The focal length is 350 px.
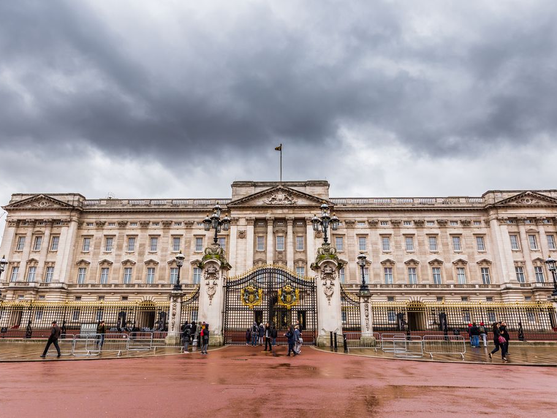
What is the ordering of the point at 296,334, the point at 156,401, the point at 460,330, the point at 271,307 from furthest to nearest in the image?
the point at 460,330 > the point at 271,307 > the point at 296,334 > the point at 156,401

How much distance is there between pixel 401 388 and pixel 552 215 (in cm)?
5402

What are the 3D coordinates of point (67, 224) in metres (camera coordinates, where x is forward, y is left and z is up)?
(53.22, 31.30, -2.25)

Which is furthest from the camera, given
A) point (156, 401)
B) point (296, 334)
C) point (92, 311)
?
point (92, 311)

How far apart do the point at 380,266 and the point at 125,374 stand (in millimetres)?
43424

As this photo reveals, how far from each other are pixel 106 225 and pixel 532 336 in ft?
177

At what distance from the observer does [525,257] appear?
159ft

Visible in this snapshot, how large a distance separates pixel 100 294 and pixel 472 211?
55.2 metres

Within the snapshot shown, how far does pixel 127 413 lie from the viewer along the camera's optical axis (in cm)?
708

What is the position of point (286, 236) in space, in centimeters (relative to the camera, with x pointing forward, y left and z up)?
(5045, -117, -400)

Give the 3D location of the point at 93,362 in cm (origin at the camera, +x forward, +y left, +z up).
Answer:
(1511, 781, -650)

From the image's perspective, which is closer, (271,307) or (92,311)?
(271,307)

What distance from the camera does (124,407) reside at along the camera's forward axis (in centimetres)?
748

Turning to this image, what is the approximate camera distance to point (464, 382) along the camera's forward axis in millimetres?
10386

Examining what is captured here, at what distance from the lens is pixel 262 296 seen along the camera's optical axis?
76.7 feet

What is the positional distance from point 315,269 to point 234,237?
28.7 metres

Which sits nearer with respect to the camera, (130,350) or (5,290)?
(130,350)

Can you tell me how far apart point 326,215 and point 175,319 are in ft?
37.8

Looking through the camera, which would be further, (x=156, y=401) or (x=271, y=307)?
(x=271, y=307)

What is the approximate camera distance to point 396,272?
50034 mm

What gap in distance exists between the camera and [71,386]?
9741 millimetres

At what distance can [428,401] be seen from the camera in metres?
7.98

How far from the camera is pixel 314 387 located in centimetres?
951
